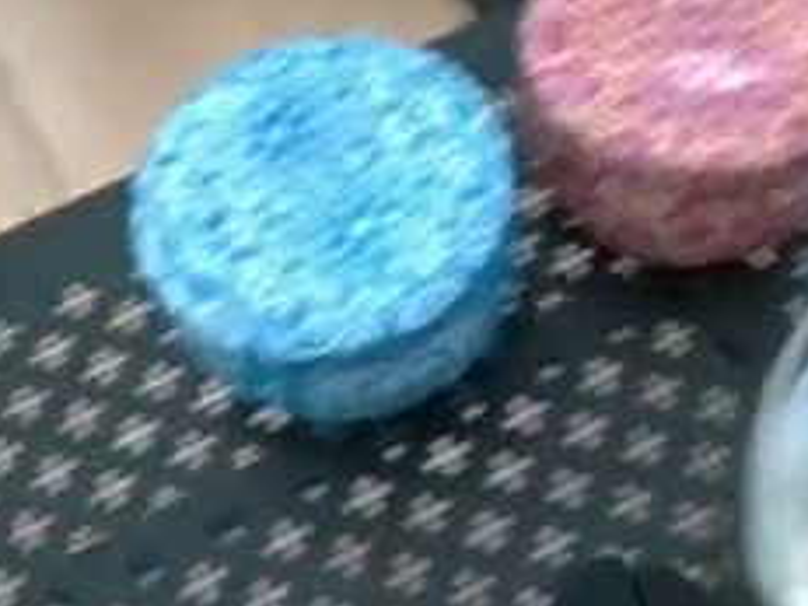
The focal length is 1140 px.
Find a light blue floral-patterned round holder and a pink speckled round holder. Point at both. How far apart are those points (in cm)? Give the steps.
Light blue floral-patterned round holder: at (323, 183), depth ≈ 18.2 cm
Pink speckled round holder: at (697, 40), depth ≈ 19.2 cm
Offset in the image plane ≈ 6.7 cm
Depth offset = 19.2 − 18.2 = 1.0 cm
Distance = √(offset in the image plane² + depth offset²) = √(6.7² + 1.0²) = 6.8 cm
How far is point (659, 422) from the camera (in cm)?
20.7
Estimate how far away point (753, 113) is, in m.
0.185
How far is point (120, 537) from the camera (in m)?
0.199
